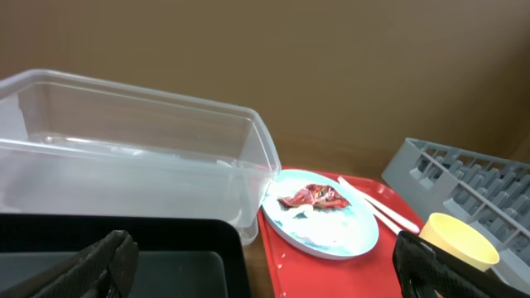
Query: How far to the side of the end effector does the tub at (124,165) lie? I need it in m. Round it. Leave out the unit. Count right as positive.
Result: -0.13
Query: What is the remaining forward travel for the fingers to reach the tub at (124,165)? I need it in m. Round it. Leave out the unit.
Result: 0.15
